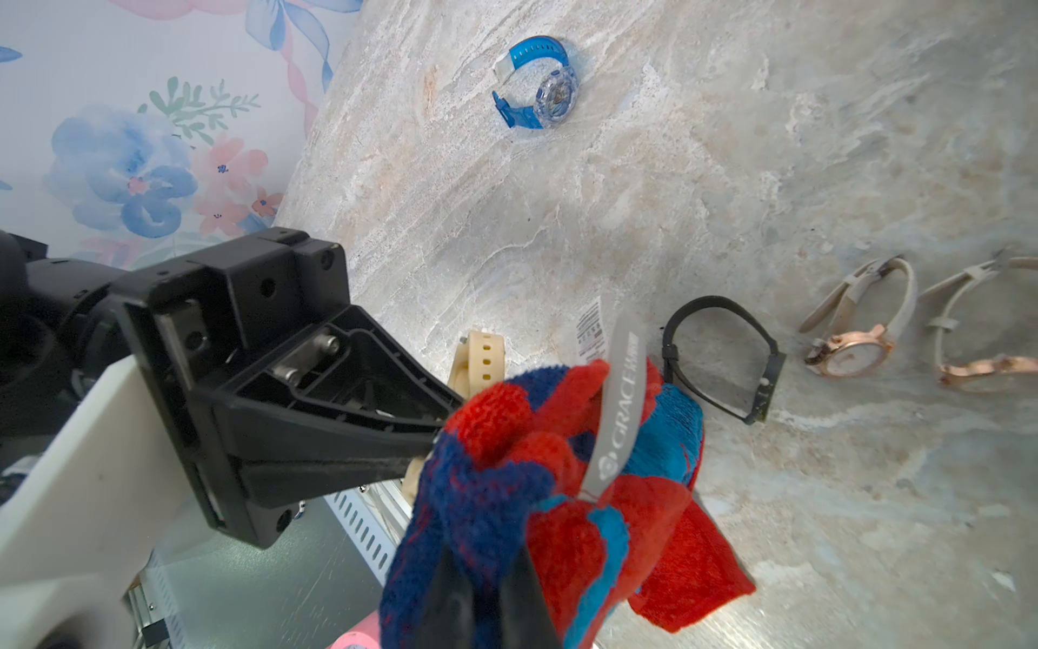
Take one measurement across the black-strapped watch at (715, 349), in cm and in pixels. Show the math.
Real size ~ 7.4 cm
Opposite edges: (666, 324), (776, 381)
Apparent size = sqrt((776 - 666)**2 + (381 - 324)**2) = 124 px
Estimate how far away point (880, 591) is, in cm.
19.6
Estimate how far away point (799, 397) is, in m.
0.222
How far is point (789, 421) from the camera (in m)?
0.224
